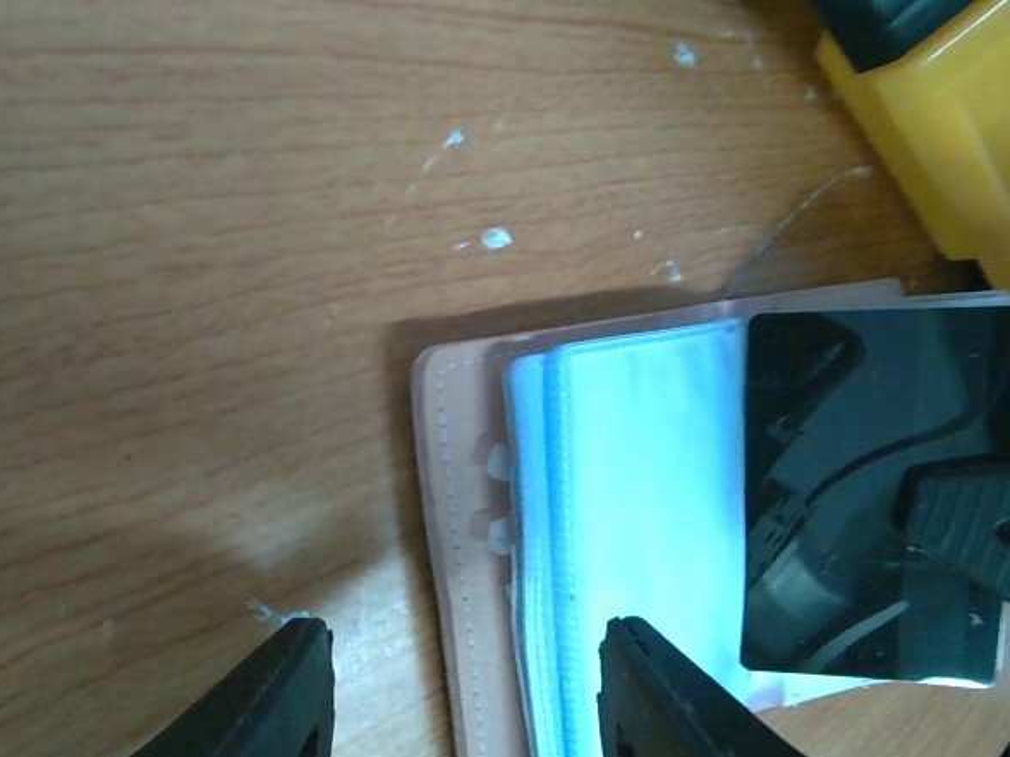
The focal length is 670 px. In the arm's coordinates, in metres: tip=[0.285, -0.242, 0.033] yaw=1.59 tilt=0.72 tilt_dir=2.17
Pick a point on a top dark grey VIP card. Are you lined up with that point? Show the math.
Top dark grey VIP card: at (878, 407)
Spot straight below the gripper: (387, 615)
Gap right in the picture ≈ 0.102 m
Gap up in the picture ≈ 0.032 m
Picture right, in the arm's axes = (cos(yaw), sin(yaw)) = (cos(1.59), sin(1.59)) = (-0.019, 1.000)
Picture up, in the arm's axes = (-sin(yaw), cos(yaw)) = (-1.000, -0.019)
Move = gap right · picture right + gap up · picture up = 0.102 · (-0.019, 1.000) + 0.032 · (-1.000, -0.019) = (-0.034, 0.101) m
New position = tip + move = (0.285, -0.242) + (-0.034, 0.101) = (0.251, -0.141) m
Distance to move = √((-0.034)² + 0.101²) = 0.107 m
Lined up (within 0.02 m)? 0.107 ≥ 0.02, so no
